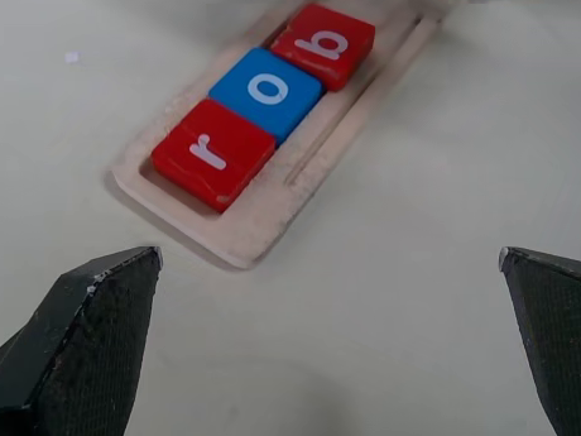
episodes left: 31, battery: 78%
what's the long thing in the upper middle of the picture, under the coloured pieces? a light wooden tray
Distance of the tray near x=294, y=191 relative to the surface at x=86, y=116? Round it. Don't use digits. Three inches
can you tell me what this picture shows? a wooden tray holding red and blue letter blocks sits on a pale surface, with two dark gripper fingers at the sides of the view.
Measure the straight-line distance from the surface at x=130, y=106 to the surface at x=370, y=169. Round it. Don't use digits. Four inches
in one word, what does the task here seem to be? spelling
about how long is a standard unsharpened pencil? about 19 cm
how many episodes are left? there are 31 episodes left.
